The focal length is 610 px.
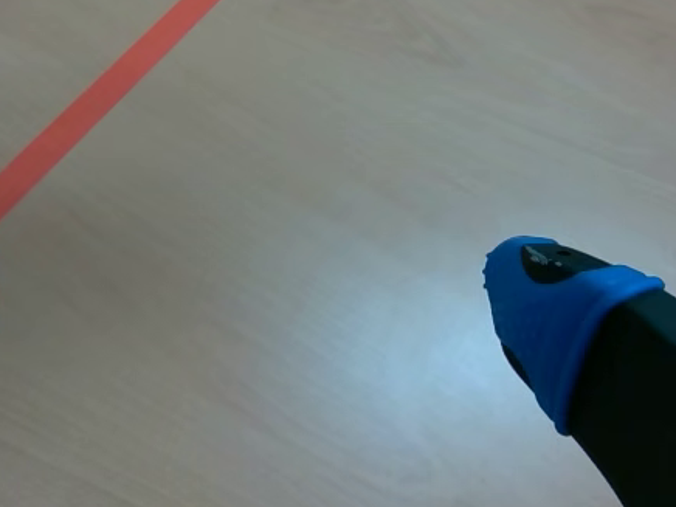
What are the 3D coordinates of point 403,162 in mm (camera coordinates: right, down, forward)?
(38, -53, 353)

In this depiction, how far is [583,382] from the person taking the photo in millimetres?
93

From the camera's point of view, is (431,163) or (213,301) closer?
(213,301)

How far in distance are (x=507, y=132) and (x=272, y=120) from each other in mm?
143

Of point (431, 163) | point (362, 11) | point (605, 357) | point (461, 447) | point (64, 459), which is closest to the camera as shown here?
point (605, 357)

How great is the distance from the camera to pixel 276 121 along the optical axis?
0.352 metres

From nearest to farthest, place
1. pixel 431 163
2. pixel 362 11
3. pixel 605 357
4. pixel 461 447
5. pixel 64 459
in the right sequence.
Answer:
pixel 605 357 → pixel 64 459 → pixel 461 447 → pixel 431 163 → pixel 362 11

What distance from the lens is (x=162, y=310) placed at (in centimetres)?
29.3

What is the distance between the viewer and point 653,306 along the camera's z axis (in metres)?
0.083

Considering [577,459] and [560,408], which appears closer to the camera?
[560,408]

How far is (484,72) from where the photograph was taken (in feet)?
1.288

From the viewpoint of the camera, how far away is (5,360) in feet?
0.887

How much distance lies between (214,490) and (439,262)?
6.30 inches

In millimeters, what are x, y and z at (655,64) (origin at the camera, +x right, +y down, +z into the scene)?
(214, -128, 419)

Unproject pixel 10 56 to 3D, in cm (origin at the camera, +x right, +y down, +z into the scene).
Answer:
(-19.4, -11.7, 34.2)

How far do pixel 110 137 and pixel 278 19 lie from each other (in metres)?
0.136

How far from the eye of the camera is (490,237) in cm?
33.9

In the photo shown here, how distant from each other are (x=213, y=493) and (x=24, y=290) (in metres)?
0.134

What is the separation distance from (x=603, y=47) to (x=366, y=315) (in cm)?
26.3

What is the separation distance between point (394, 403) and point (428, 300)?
0.058 metres

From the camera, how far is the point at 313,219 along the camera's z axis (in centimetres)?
32.8

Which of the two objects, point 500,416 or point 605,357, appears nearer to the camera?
point 605,357

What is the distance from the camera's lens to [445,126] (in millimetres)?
369
